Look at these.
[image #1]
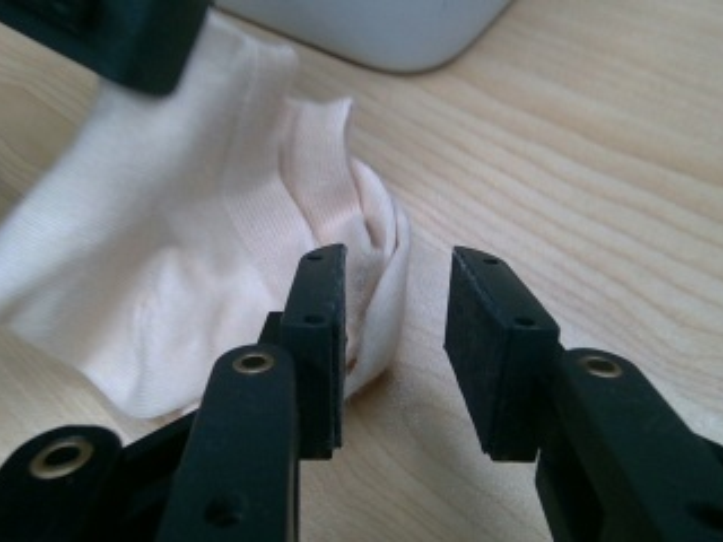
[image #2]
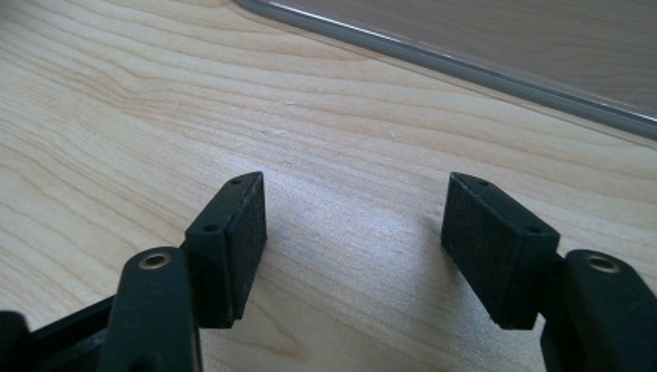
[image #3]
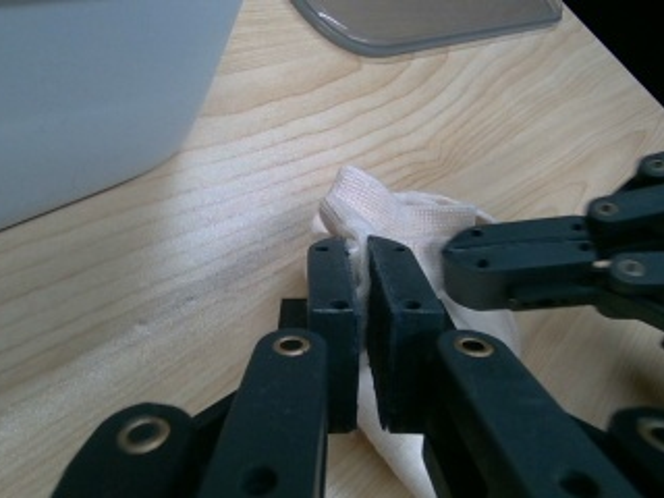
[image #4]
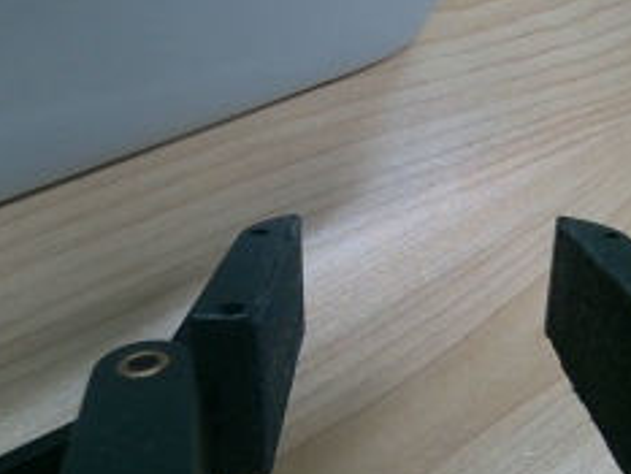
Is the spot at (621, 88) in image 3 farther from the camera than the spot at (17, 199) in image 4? yes
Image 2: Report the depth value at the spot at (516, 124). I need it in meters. 0.128 metres
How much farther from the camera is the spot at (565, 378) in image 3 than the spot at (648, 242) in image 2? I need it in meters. 0.090 metres
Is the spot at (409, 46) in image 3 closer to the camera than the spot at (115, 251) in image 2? no
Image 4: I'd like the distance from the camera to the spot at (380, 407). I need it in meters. 0.135 metres
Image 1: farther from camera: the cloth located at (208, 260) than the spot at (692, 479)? yes
